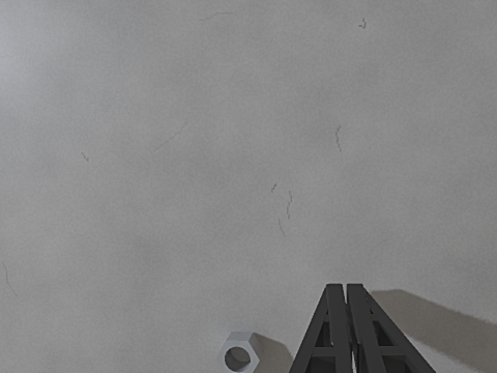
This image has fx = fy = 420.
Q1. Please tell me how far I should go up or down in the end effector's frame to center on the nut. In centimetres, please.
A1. 1.7 cm down

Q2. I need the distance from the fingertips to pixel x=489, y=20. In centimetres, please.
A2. 9.4 cm

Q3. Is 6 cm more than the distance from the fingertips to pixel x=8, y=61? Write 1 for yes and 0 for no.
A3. 0

